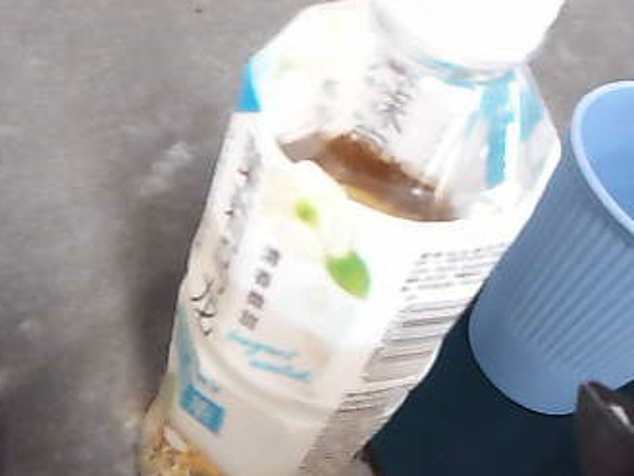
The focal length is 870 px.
**Question:** Find the distance between the light tea bottle at (338, 301) and the camera. I need it in centimeters. Just the number.
**Answer:** 16.9

**Question:** Say which is nearer to the lens: the point at (153, 43) or the point at (137, 432).
**Answer:** point at (137, 432)

**Question:** Is the point at (446, 266) at less than 9 cm from the camera? (yes/no)
**Answer:** No

**Question:** the depth at the point at (577, 236) in centimeters? Just the number.
**Answer:** 27.0

**Question:** Which is farther from the spot the photo was taken from, the point at (351, 12) or the point at (68, 51)?
**Answer:** point at (68, 51)

